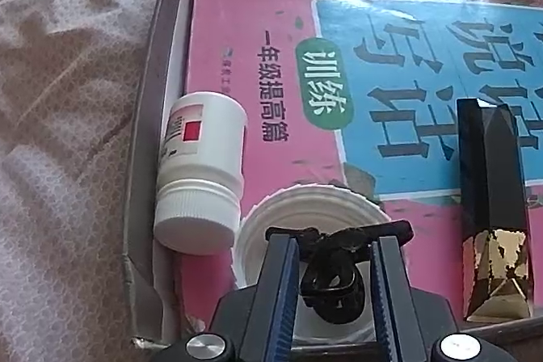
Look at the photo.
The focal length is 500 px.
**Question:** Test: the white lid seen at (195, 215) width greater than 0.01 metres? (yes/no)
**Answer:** yes

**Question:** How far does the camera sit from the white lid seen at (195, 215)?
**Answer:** 12.8 centimetres

